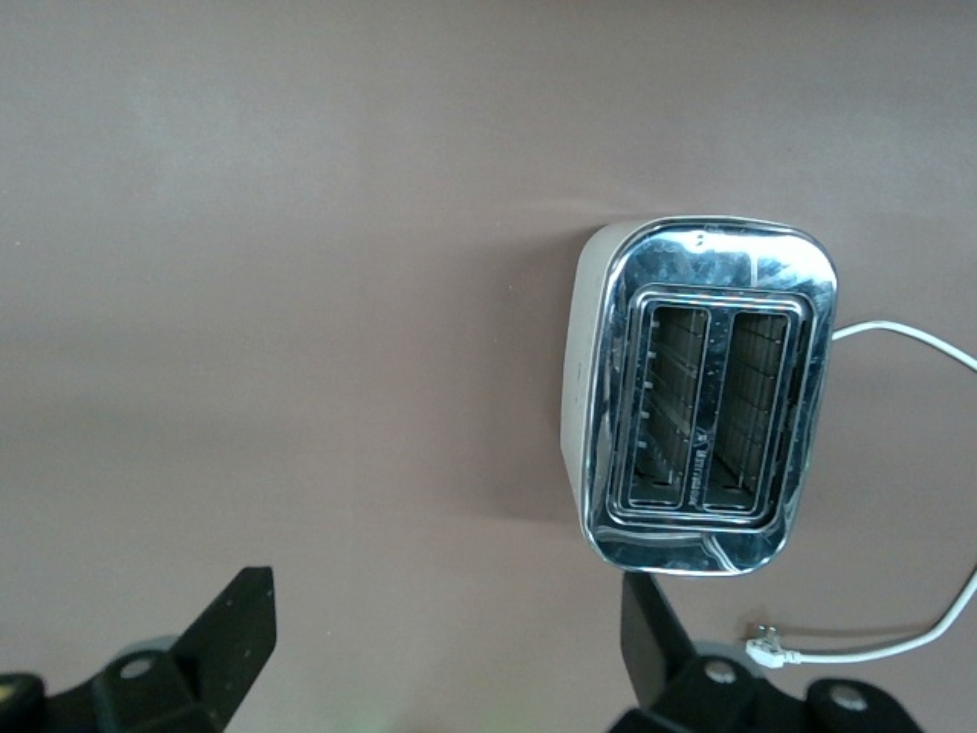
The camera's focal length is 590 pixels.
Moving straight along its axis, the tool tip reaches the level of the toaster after 23 cm.
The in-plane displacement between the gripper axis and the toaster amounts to 15 cm to the right and 1 cm up.
